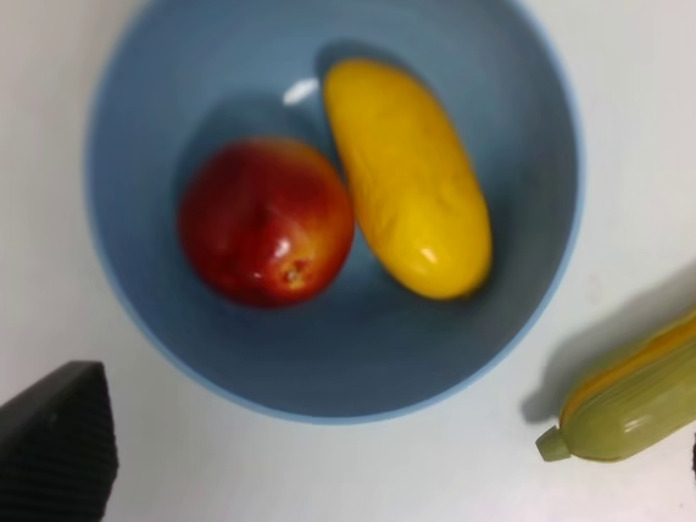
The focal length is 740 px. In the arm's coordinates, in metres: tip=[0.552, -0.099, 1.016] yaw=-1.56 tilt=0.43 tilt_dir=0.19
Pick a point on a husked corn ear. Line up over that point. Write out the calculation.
Husked corn ear: at (640, 394)
Spot straight below the gripper: (419, 302)
Error right in the picture ≈ 0.106 m
Error up in the picture ≈ -0.042 m
Picture right, in the arm's axes = (cos(yaw), sin(yaw)) = (cos(-1.56), sin(-1.56)) = (0.011, -1.000)
Picture up, in the arm's axes = (-sin(yaw), cos(yaw)) = (1.000, 0.011)
Move = error right · picture right + error up · picture up = 0.106 · (0.011, -1.000) + (-0.042) · (1.000, 0.011) = (-0.041, -0.106) m
Goal = tip + move = (0.552, -0.099) + (-0.041, -0.106) = (0.511, -0.205) m
Length of the move = √((-0.041)² + (-0.106)²) = 0.114 m
Lined up before the move (within 0.02 m)? 0.114 ≥ 0.02, so no
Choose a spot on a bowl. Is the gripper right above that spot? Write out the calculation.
Bowl: at (221, 64)
Spot straight below the gripper: (419, 302)
Error right in the picture ≈ -0.091 m
Error up in the picture ≈ 0.111 m
Picture right, in the arm's axes = (cos(yaw), sin(yaw)) = (cos(-1.56), sin(-1.56)) = (0.011, -1.000)
Picture up, in the arm's axes = (-sin(yaw), cos(yaw)) = (1.000, 0.011)
Move = error right · picture right + error up · picture up = -0.091 · (0.011, -1.000) + 0.111 · (1.000, 0.011) = (0.110, 0.092) m
Goal = tip + move = (0.552, -0.099) + (0.110, 0.092) = (0.662, -0.007) m
Length of the move = √(0.110² + 0.092²) = 0.143 m
Lined up (within 0.02 m)? 0.143 ≥ 0.02, so no
